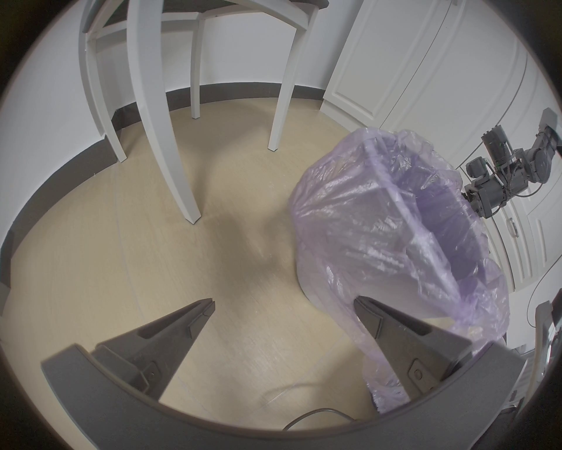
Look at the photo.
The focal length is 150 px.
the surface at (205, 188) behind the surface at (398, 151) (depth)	18 cm
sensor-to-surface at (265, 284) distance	26 cm
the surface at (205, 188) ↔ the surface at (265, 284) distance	26 cm
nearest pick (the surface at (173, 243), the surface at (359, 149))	The surface at (359, 149)
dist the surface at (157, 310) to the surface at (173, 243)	13 cm
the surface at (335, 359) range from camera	22 cm
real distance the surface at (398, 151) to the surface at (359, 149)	12 cm
